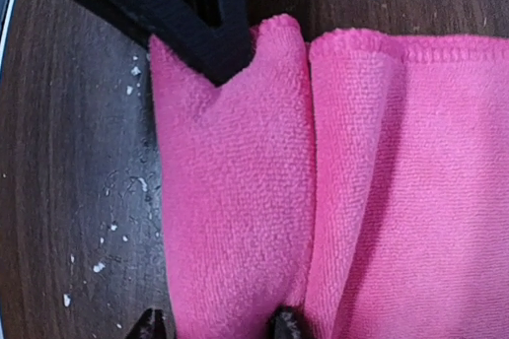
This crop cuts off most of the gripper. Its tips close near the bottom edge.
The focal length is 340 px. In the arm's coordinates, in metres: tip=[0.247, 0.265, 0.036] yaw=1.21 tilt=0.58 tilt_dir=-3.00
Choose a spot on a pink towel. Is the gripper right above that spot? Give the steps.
Pink towel: pixel (345, 186)
Spot straight below the gripper: (219, 323)
Error right in the picture ≈ 0.036 m
Error up in the picture ≈ 0.041 m
Picture right, in the arm's axes = (cos(yaw), sin(yaw)) = (cos(1.21), sin(1.21)) = (0.353, 0.936)
Picture up, in the arm's axes = (-sin(yaw), cos(yaw)) = (-0.936, 0.353)
Move = error right × picture right + error up × picture up = 0.036 × (0.353, 0.936) + 0.041 × (-0.936, 0.353) = (-0.026, 0.048) m
New position = tip + move = (0.247, 0.265) + (-0.026, 0.048) = (0.221, 0.313) m
Length of the move = √((-0.026)² + 0.048²) = 0.055 m
Lined up (within 0.02 m)? 0.055 ≥ 0.02, so no
